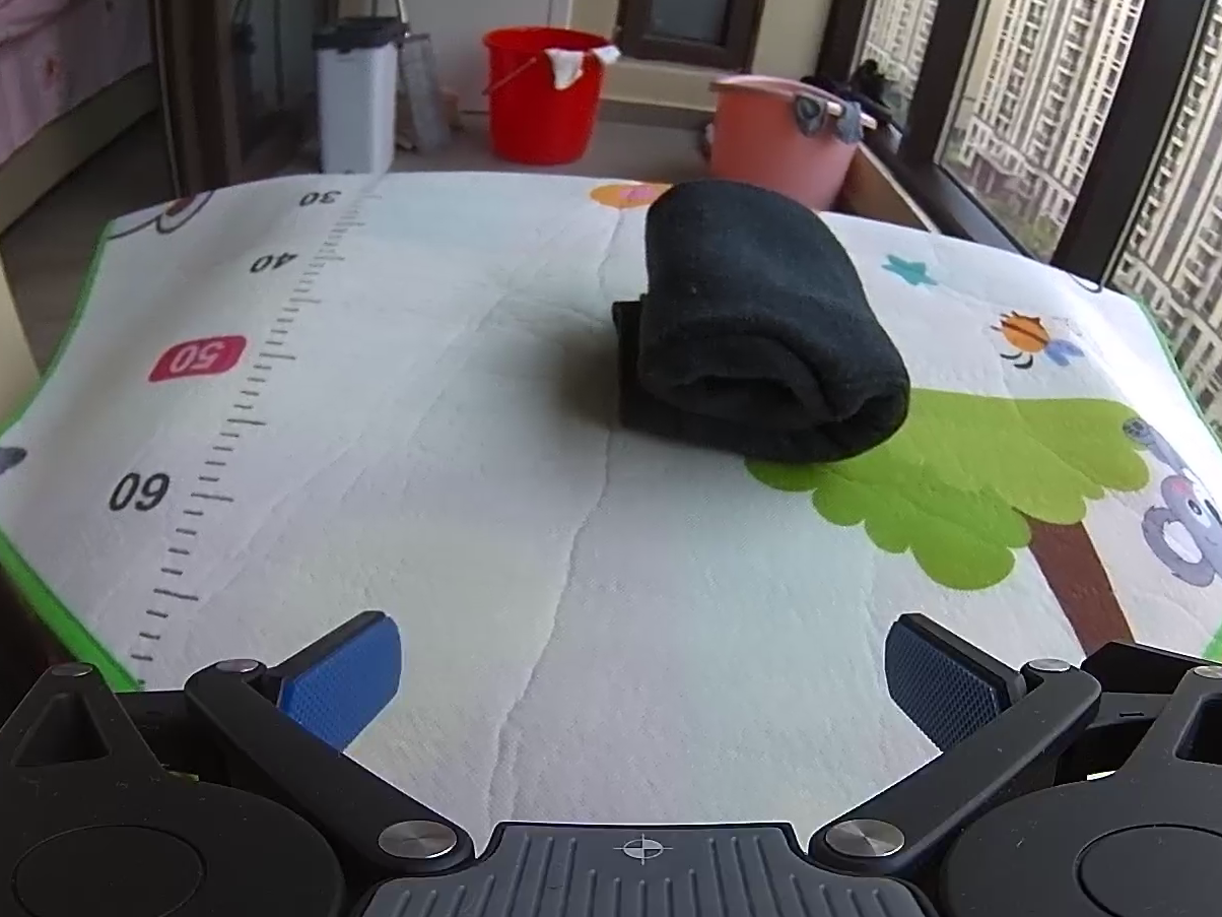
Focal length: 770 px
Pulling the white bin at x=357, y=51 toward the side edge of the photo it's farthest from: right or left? right
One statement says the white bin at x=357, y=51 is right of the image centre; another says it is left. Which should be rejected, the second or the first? the first
